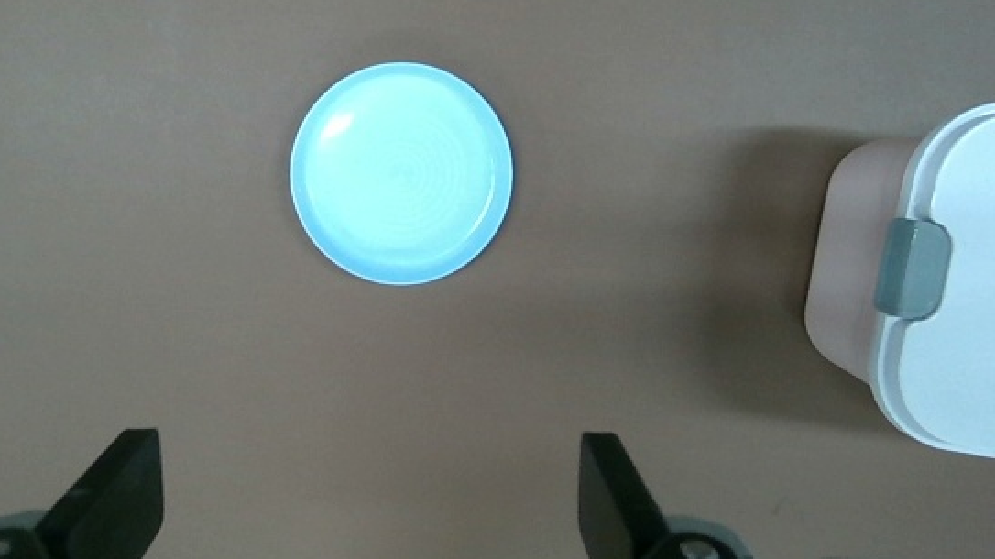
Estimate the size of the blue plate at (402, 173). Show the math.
Actual size ≈ 18.5 cm
Opposite edges: (402, 63), (402, 284)
Size in pixels = 284 - 63 = 221 px
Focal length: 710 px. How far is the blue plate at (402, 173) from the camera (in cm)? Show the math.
Distance from the camera = focal length × actual size / size in pixels = 710 × 18.5 / 221 = 59.4 cm
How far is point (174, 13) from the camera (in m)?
0.599
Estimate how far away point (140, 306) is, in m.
0.618
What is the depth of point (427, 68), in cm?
58.4
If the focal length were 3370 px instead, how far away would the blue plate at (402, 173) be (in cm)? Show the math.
Distance from the camera = focal length × actual size / size in pixels = 3370 × 18.5 / 221 = 282.1 cm
